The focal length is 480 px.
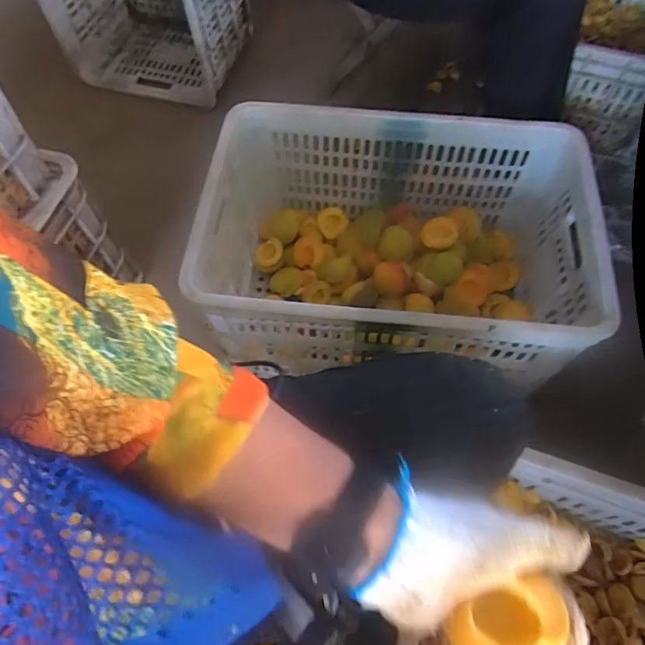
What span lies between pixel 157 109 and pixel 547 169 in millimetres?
869

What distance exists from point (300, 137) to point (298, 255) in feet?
0.644

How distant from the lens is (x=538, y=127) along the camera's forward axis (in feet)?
2.248

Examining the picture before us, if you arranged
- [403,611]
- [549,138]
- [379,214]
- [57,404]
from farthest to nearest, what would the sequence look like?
[379,214] > [549,138] > [403,611] > [57,404]

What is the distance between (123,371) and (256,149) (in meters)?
0.623

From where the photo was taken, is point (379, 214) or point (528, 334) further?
point (379, 214)

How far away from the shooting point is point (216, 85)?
1085 mm

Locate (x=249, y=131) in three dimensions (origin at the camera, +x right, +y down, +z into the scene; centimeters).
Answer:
(-11.4, -30.0, 74.8)

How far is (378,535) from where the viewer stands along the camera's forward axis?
0.800ft

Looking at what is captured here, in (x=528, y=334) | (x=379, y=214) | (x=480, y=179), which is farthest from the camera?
(x=379, y=214)

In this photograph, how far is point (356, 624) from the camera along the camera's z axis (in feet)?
2.073

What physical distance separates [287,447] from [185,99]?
108.4 cm

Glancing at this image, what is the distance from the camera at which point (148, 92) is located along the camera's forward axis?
1.137 metres

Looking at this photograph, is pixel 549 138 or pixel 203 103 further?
pixel 203 103

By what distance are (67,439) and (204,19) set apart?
1037 mm

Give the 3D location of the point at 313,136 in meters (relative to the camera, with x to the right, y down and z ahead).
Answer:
(-0.014, -0.289, 0.739)

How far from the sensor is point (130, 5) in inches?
47.63

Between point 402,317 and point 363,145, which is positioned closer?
point 402,317

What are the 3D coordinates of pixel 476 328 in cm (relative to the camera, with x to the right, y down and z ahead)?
(17.8, 0.7, 54.7)

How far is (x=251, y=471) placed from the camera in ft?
0.837

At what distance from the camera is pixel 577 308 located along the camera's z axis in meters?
0.620

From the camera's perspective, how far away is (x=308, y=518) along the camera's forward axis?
0.253 m

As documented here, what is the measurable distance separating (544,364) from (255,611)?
0.558 meters
